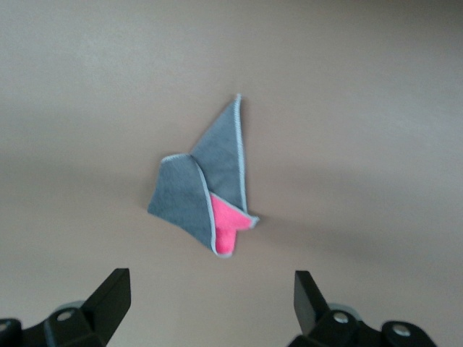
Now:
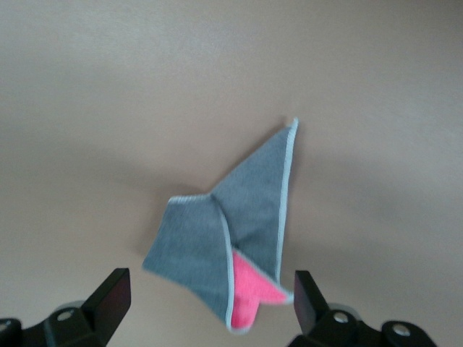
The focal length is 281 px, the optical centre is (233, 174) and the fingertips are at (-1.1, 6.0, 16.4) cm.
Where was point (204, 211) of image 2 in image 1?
[185, 164]
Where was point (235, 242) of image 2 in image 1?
[211, 188]
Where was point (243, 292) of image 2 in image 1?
[221, 224]
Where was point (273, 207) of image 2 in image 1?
[234, 158]
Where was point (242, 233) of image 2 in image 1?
[215, 181]
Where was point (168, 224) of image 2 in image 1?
[162, 176]
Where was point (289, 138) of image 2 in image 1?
[235, 107]
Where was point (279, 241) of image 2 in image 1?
[241, 182]
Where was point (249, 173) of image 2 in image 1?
[213, 136]
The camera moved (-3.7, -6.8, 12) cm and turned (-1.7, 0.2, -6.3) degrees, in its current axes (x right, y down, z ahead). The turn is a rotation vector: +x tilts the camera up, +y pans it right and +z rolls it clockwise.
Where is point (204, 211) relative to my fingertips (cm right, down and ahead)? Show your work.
Match in image 1: (185, 164)
Lens distortion: small
Without the rotation = (185, 164) rotated by (1.7, -0.2, 6.3) degrees = (186, 150)
Parallax in y = 150 - 211 = -61 px
Pixels from centre = 150 - 174 = -24 px
Depth = (focal length * move down - pixels from centre * move ahead) / parallax = (281 * (-6.8) - (-24) * 12) / (-61) = (-1910.8 - (-288)) / (-61) = -1622.8 / (-61) = 26.6 cm
Right of the camera = (x - centre x) * depth / focal length = (204 - 233) * 26.6 / 281 = -2.7 cm
Down from the camera = (y - centre y) * depth / focal length = (211 - 174) * 26.6 / 281 = 3.5 cm
From the fingertips = (right, down, depth) - fingertips = (-2.7, 3.5, 26.6) - (-1.1, 6.0, 16.4) = (-1.6, -2.5, 10.2) cm
Between the fingers? no
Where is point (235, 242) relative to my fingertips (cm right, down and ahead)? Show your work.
Match in image 1: (211, 188)
Lens distortion: small
Without the rotation = (211, 188) rotated by (1.7, -0.2, 6.3) degrees = (209, 177)
Parallax in y = 177 - 242 = -65 px
Pixels from centre = 177 - 174 = 3 px
Depth = (focal length * move down - pixels from centre * move ahead) / parallax = (281 * (-6.8) - 3 * 12) / (-65) = (-1910.8 - 36) / (-65) = -1946.8 / (-65) = 30.0 cm
Right of the camera = (x - centre x) * depth / focal length = (235 - 233) * 30.0 / 281 = 0.2 cm
Down from the camera = (y - centre y) * depth / focal length = (242 - 174) * 30.0 / 281 = 7.3 cm
From the fingertips = (right, down, depth) - fingertips = (0.2, 7.3, 30.0) - (-1.1, 6.0, 16.4) = (1.3, 1.3, 13.6) cm
Between the fingers? no
